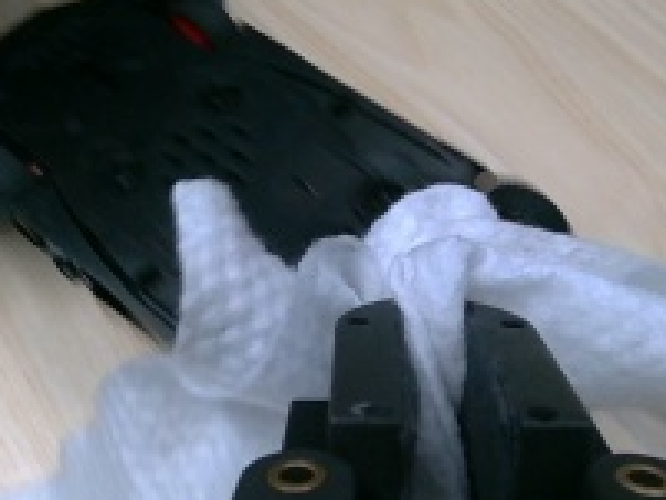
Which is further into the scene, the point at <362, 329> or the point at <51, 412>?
the point at <51, 412>

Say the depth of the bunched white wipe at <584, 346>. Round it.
10 centimeters

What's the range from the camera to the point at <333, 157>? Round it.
15 centimeters

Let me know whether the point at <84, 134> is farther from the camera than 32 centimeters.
no

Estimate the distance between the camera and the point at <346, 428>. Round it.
7 centimeters

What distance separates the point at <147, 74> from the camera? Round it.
17 centimeters

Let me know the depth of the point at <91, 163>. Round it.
16 centimeters

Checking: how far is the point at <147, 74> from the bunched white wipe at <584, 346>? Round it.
11 centimeters

